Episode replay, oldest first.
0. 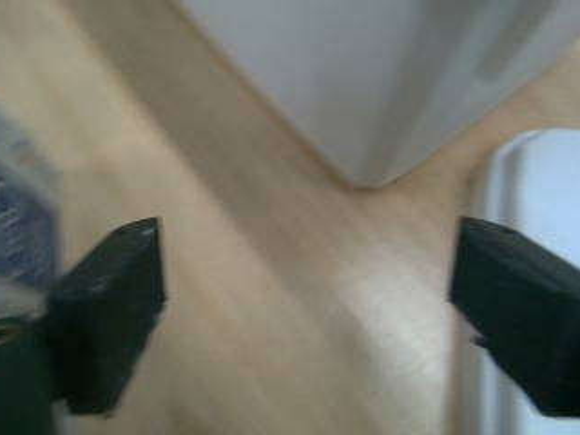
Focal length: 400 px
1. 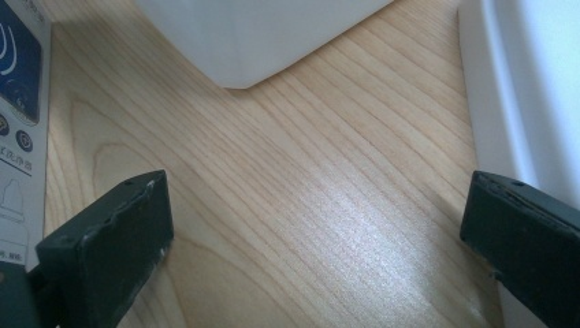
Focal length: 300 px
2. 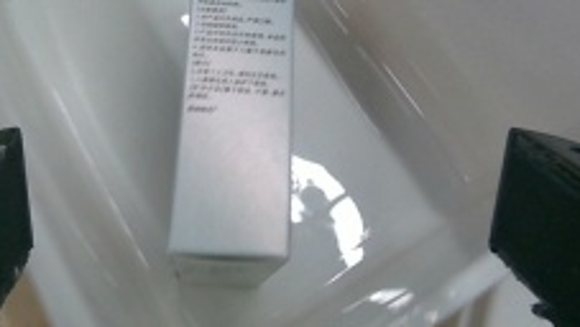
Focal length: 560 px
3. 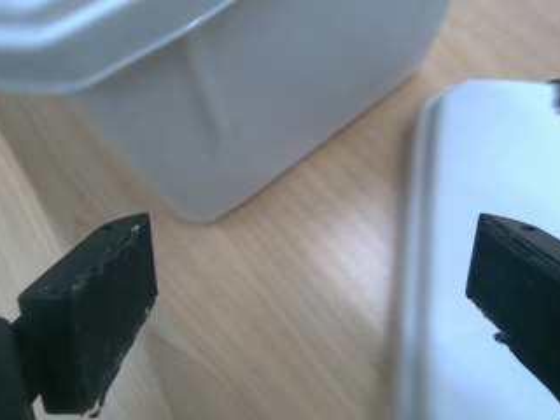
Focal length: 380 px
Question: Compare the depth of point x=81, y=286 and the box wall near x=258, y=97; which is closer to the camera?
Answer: point x=81, y=286

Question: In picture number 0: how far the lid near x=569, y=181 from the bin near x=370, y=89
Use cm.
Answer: 8.9 centimeters

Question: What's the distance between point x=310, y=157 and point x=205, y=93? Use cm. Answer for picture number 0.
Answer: 6.6 centimeters

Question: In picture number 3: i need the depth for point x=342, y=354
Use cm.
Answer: 16.2 centimeters

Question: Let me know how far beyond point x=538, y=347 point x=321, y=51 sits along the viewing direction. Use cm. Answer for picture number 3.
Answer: 5.4 centimeters

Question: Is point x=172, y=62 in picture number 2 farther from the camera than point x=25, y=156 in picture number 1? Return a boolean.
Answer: true

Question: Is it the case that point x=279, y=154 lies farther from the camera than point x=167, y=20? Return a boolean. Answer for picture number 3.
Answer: true

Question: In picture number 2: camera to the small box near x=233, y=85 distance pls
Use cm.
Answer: 16.9 centimeters

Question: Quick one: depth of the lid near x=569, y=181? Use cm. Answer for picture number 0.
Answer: 15.2 centimeters

